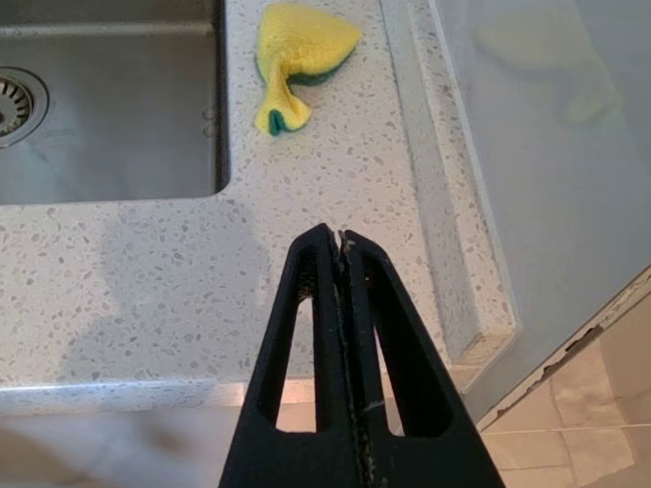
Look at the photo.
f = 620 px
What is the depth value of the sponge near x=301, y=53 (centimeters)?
Approximately 36.2 centimeters.
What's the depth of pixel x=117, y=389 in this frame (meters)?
Approximately 0.275 meters.
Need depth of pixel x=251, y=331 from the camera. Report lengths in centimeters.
Approximately 28.9 centimeters.
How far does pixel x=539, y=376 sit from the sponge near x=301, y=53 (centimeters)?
Approximately 22.0 centimeters.
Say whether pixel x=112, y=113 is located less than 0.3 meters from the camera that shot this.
No.
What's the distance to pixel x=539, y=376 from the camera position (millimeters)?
Approximately 259 millimeters.
